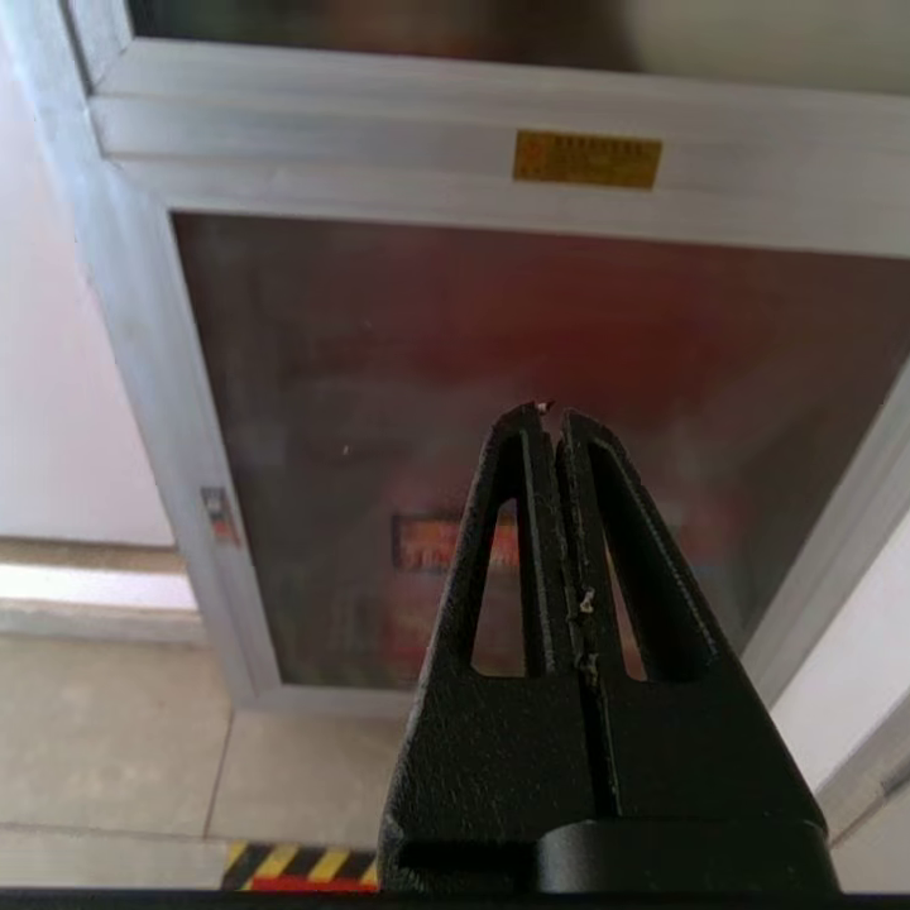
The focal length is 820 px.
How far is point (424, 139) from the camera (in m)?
0.52
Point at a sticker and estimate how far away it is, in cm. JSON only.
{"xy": [555, 156], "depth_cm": 52.2}
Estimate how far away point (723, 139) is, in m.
0.51
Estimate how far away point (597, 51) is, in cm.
48.2
